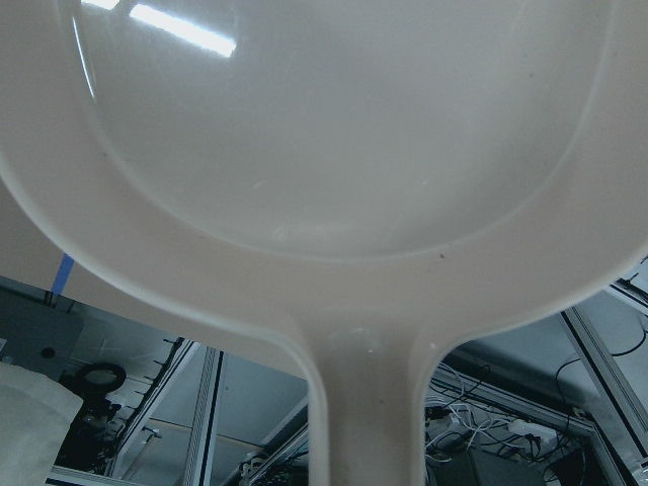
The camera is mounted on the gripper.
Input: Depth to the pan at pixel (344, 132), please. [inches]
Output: 7.2 inches
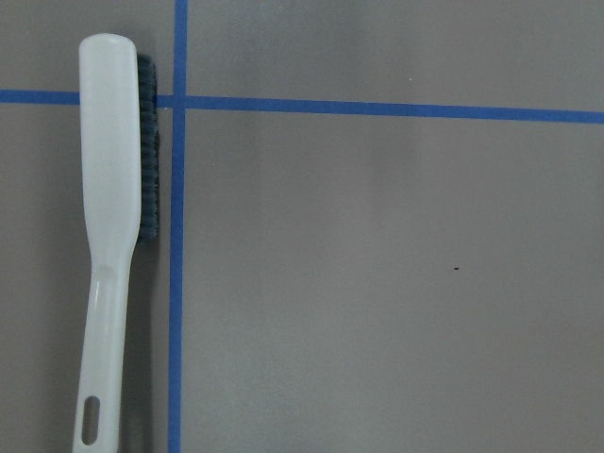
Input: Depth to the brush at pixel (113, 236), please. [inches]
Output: 11.9 inches
